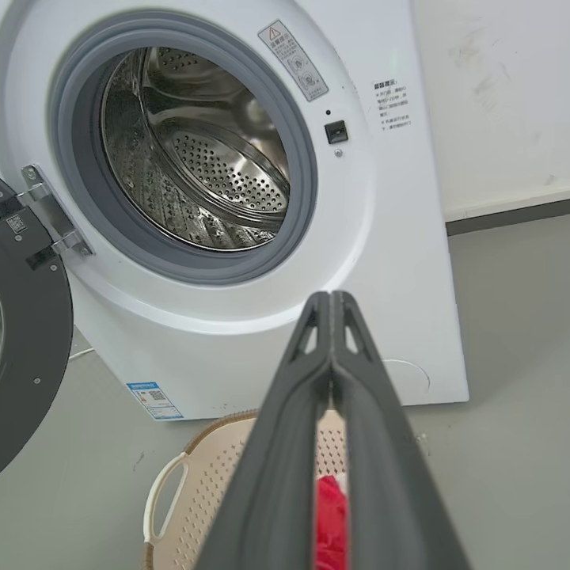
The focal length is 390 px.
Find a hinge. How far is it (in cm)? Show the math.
Position in the image: (36, 196)
Opposite edges: (22, 175), (70, 248)
Size in pixels = √((70 − 22)² + (248 − 175)²) = 87 px
Real size ≈ 11.4 cm
Depth = focal length × real size / size in pixels = 390 × 11.4 / 87 = 51.1 cm
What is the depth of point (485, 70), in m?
0.88
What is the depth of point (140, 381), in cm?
73.4
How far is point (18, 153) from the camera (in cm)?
51.2
